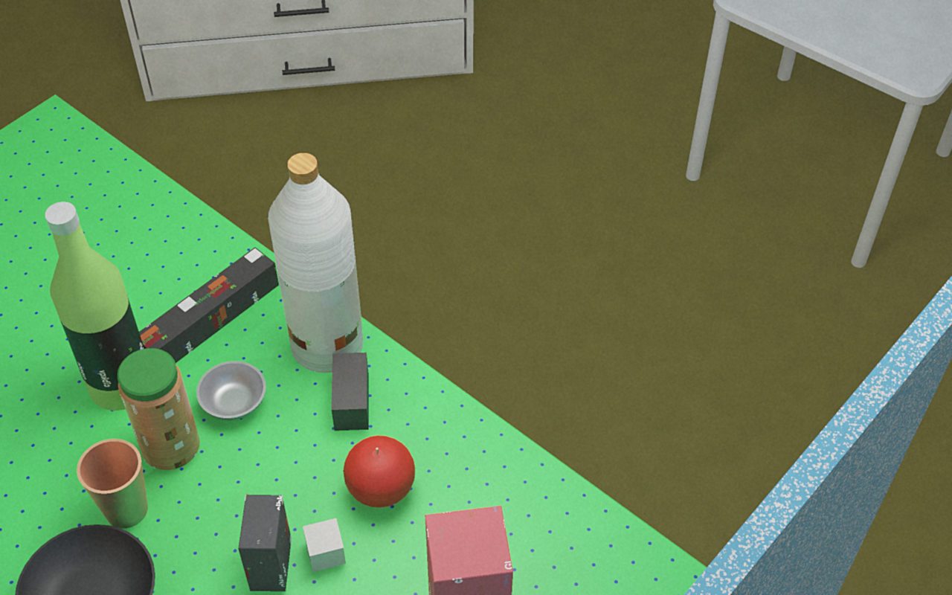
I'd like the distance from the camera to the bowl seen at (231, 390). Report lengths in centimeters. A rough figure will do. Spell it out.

one hundred fifty-eight centimetres

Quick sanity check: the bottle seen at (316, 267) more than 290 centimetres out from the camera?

no

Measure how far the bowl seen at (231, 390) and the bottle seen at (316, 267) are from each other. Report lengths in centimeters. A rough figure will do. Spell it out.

twenty-three centimetres

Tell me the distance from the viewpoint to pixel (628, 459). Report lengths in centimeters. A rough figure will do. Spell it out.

two hundred thirty-six centimetres

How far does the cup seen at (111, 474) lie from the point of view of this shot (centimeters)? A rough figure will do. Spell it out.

one hundred forty-seven centimetres

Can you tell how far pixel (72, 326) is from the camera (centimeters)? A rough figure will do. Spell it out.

one hundred forty-four centimetres

